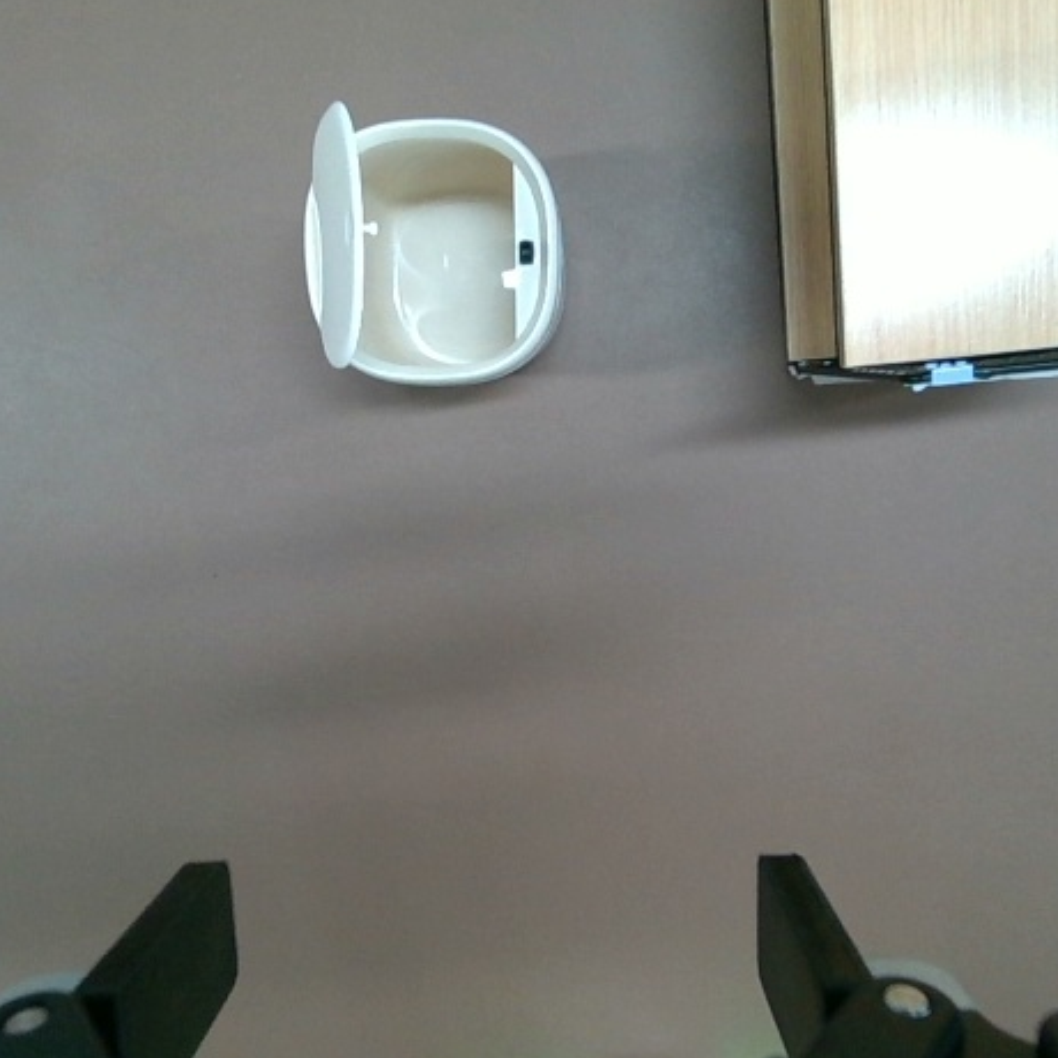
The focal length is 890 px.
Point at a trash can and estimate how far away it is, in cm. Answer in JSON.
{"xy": [435, 251], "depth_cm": 57.4}
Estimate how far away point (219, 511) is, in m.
0.627
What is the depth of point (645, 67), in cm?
54.8
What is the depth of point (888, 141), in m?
0.405
